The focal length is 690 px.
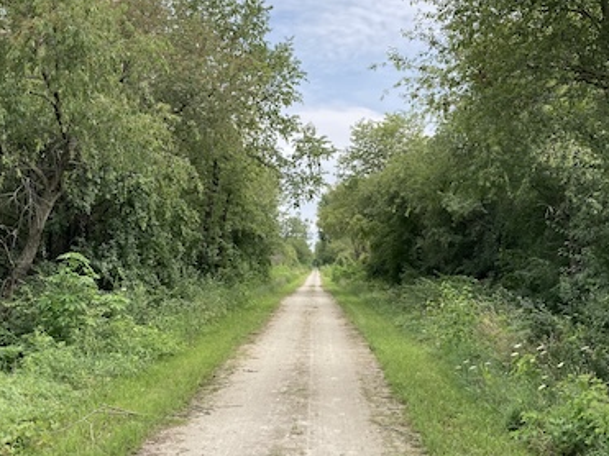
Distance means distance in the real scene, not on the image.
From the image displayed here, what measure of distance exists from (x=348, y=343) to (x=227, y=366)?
4209 millimetres

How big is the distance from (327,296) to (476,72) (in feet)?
81.8

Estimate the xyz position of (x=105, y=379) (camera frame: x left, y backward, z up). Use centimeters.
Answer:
(278, -958, -213)

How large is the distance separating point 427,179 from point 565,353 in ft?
45.1

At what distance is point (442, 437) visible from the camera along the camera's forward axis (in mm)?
7116

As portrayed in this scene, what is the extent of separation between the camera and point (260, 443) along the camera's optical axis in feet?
23.0

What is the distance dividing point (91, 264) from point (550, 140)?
36.1 feet

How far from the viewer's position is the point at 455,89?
47.8ft

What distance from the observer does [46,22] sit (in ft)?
37.7

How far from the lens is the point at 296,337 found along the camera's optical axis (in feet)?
53.6

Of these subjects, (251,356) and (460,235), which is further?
(460,235)

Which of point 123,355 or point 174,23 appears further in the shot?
point 174,23

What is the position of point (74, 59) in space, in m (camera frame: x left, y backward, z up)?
(4.05, -12.06, 2.97)

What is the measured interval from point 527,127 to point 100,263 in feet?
33.8

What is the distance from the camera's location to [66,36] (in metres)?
11.7

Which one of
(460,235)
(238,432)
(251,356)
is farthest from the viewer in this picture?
(460,235)

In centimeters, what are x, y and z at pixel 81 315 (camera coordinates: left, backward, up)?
(396, -1211, -156)

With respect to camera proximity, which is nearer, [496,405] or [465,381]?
[496,405]

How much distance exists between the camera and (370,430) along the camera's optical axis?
7.67 metres

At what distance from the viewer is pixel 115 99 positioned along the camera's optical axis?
1318cm

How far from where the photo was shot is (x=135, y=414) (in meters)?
7.74

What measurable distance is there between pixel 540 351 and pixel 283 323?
31.1ft

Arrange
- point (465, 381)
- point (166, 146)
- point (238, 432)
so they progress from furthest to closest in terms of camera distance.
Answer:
1. point (166, 146)
2. point (465, 381)
3. point (238, 432)
